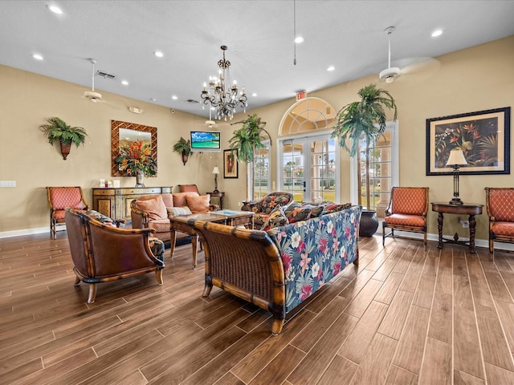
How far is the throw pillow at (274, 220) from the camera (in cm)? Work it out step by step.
Opposite edges: (261, 228), (288, 220)
Actual size ~ 24.9 cm
Size in the image = sqrt((288 - 261)**2 + (228 - 220)**2) = 28 px
Focal length ~ 230 px
Depth = focal length * actual size / size in the image = 230 * 24.9 / 28 = 204.5 cm
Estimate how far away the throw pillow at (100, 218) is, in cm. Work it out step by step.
Opposite edges: (85, 211), (115, 225)
Actual size ~ 36.1 cm
Size in the image = sqrt((115 - 85)**2 + (225 - 211)**2) = 33 px
Depth = focal length * actual size / size in the image = 230 * 36.1 / 33 = 251.6 cm
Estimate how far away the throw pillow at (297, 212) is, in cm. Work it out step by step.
Opposite edges: (283, 212), (311, 212)
Actual size ~ 25.6 cm
Size in the image = 311 - 283 = 28 px
Depth = focal length * actual size / size in the image = 230 * 25.6 / 28 = 210.3 cm
